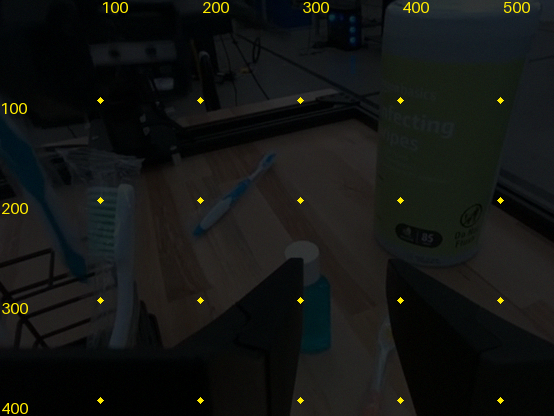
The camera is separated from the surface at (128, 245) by 14.8 cm.
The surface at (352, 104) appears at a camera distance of 65.9 cm.
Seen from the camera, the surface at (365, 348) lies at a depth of 27.7 cm.
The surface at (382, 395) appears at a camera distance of 24.5 cm.
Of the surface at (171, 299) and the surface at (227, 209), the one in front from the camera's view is the surface at (171, 299).
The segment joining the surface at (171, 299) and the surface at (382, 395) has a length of 19.6 cm.
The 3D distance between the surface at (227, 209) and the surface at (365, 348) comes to 23.9 cm.
